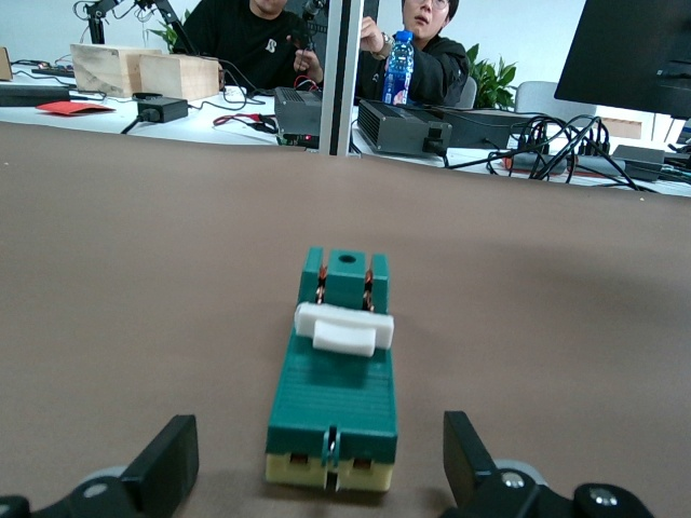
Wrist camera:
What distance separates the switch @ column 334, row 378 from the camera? approx. 148 millimetres
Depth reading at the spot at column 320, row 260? approx. 197 millimetres
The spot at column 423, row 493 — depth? approx. 147 millimetres
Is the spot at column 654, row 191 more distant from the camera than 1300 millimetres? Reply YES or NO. NO
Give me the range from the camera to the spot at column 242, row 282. approx. 262 millimetres
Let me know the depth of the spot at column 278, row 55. approx. 1693 millimetres
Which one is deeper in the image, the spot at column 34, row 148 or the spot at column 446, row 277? the spot at column 34, row 148
